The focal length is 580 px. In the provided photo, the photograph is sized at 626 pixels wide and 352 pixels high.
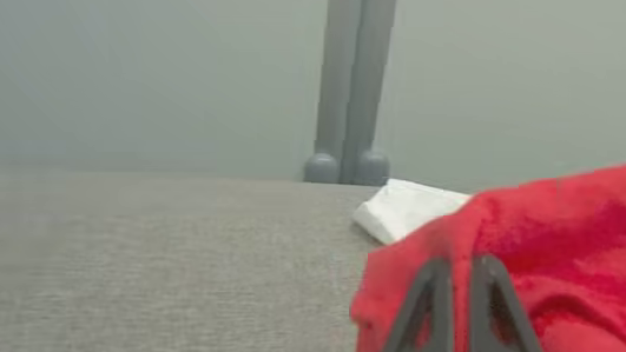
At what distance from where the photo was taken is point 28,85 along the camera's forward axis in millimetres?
648

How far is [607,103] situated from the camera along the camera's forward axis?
71.5 centimetres

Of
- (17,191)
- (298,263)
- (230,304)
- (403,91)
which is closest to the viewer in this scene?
(230,304)

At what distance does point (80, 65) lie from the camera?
64.2cm

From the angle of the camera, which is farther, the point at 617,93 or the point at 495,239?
the point at 617,93

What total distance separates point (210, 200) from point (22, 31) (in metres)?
0.37

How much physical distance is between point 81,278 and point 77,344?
0.04 meters

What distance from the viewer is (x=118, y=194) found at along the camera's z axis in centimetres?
34.8

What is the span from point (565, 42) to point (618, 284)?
2.134ft

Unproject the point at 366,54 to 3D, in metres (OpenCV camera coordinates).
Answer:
(0.062, -0.136, 0.671)

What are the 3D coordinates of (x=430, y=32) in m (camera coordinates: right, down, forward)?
(0.134, -0.163, 0.662)

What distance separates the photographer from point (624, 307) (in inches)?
3.92

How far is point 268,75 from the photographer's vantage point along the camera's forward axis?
66.1 centimetres

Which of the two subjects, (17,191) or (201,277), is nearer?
(201,277)

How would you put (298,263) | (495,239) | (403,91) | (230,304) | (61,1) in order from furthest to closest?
(403,91), (61,1), (298,263), (230,304), (495,239)

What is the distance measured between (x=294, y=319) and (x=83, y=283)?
0.09 meters

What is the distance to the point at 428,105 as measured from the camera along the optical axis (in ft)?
2.31

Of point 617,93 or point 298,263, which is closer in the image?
point 298,263

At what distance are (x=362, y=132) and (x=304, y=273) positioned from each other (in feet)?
1.46

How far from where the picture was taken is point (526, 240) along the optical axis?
0.11 meters

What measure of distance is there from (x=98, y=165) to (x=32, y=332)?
0.47m

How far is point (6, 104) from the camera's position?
655mm

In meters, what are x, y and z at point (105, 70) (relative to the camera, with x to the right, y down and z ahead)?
(-0.201, -0.103, 0.645)
